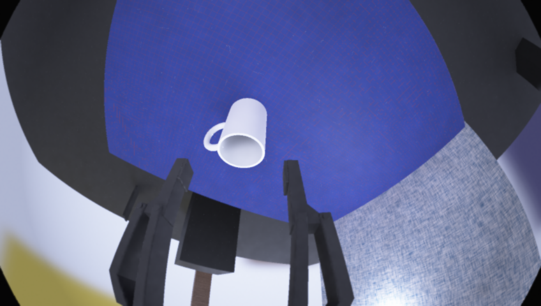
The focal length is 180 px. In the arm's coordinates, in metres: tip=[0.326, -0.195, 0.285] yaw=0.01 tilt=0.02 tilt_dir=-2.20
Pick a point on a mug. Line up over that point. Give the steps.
Mug: pixel (244, 123)
Going straight down, the gripper lands at: (254, 77)
Error right in the picture ≈ -0.009 m
Error up in the picture ≈ -0.038 m
Picture right, in the arm's axes = (cos(yaw), sin(yaw)) = (cos(0.01), sin(0.01)) = (1.000, 0.010)
Picture up, in the arm's axes = (-sin(yaw), cos(yaw)) = (-0.010, 1.000)
Move = error right · picture right + error up · picture up = -0.009 · (1.000, 0.010) + (-0.038) · (-0.010, 1.000) = (-0.009, -0.038) m
New position = tip + move = (0.326, -0.195) + (-0.009, -0.038) = (0.317, -0.233) m
Length of the move = √((-0.009)² + (-0.038)²) = 0.039 m
Lined up before the move (within 0.02 m)? 0.039 ≥ 0.02, so no
